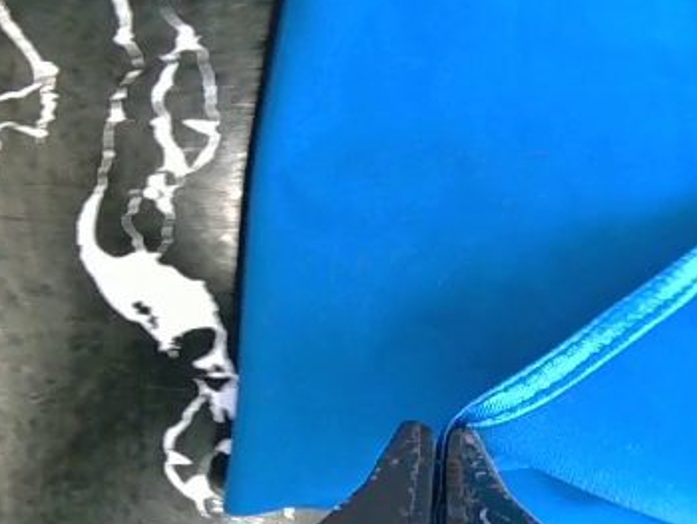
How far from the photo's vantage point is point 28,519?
16.2 cm

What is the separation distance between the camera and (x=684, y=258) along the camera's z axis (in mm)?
187

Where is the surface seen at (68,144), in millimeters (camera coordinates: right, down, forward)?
(-51, -21, 154)

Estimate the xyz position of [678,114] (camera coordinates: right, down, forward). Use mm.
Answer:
(81, -37, 187)

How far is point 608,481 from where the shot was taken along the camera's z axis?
0.600 ft

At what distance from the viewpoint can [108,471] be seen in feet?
0.542

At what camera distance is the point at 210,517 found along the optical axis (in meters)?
0.173

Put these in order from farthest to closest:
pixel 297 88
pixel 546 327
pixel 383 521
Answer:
pixel 546 327 → pixel 297 88 → pixel 383 521

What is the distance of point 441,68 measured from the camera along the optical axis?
0.168m

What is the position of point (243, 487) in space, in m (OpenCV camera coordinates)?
(-0.023, 0.049, 0.170)

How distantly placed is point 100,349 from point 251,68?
0.063 metres

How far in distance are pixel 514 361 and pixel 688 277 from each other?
0.051m

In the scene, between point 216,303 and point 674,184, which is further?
point 674,184

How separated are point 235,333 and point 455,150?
6.1cm

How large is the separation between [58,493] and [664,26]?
0.561 feet

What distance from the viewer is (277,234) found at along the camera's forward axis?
0.164 meters

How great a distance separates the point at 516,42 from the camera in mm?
172

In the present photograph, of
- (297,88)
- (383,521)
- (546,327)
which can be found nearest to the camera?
(383,521)

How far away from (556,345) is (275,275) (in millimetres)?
68

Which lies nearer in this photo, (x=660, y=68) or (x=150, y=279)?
(x=150, y=279)

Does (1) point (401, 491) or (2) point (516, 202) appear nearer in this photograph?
(1) point (401, 491)

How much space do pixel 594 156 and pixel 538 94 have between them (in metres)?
0.021

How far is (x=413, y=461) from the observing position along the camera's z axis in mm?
120
